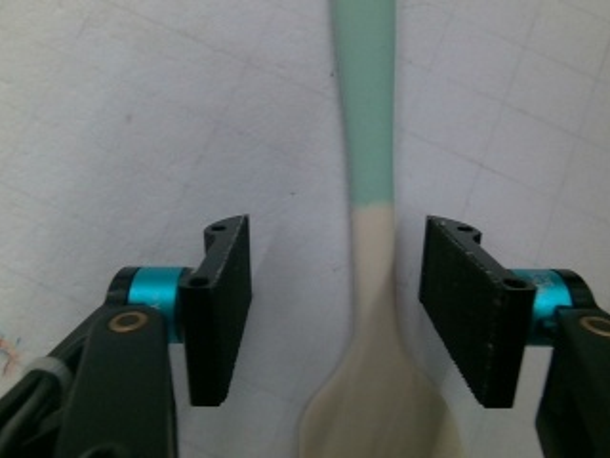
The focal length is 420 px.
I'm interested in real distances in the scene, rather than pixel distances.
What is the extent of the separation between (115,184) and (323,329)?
2.69 inches

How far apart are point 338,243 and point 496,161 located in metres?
0.052

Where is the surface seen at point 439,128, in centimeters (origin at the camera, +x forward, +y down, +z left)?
(11.9, -2.9, -3.8)

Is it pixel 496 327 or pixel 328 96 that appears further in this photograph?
pixel 328 96

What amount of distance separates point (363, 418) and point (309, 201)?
5.8 centimetres

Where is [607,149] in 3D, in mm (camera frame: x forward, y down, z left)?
(122, -23, -88)

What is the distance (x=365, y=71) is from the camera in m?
0.118

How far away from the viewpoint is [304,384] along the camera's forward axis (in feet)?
0.351

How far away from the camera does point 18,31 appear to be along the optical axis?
0.115m

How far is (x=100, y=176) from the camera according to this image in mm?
111

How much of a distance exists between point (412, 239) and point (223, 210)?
5.2 centimetres

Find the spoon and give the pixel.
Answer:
(366,287)

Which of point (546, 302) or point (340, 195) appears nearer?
point (546, 302)

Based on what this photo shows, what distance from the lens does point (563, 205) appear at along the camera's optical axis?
0.118 meters

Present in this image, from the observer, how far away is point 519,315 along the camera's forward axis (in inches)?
2.61

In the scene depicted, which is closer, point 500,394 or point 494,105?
point 500,394

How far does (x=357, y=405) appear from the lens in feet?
0.350

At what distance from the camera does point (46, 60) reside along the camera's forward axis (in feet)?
0.377
